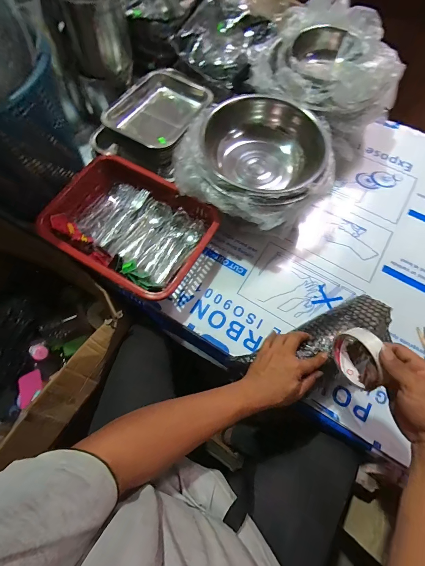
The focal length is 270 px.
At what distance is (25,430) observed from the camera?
526mm

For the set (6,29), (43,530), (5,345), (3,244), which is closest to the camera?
(43,530)

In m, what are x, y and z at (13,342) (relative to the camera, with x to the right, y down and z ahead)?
(-0.580, 0.175, 0.798)

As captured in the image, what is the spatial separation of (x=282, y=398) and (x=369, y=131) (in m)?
0.77

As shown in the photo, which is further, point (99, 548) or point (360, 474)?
point (360, 474)

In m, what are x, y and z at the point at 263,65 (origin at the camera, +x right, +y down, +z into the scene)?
(0.122, -0.515, 0.647)

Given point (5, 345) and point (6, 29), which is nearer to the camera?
point (6, 29)

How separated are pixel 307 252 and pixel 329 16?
1.820 ft

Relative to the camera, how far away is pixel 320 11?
0.65 meters

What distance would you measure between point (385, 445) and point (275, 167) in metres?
0.61

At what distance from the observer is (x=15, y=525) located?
0.20 m

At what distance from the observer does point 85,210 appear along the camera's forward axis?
657mm

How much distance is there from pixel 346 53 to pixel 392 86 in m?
0.13

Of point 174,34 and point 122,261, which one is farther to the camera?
point 174,34

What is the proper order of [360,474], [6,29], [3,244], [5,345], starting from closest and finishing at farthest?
[6,29]
[360,474]
[3,244]
[5,345]

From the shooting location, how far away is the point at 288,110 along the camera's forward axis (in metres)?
0.54

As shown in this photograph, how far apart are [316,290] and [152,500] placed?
489mm

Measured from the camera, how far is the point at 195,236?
0.62 meters

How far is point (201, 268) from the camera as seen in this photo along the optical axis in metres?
0.63

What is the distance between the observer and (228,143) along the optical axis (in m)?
0.60

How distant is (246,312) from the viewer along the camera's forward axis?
1.975 feet

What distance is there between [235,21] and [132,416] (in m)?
0.91

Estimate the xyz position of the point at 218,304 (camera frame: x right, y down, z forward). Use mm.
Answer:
(12, 47, 608)
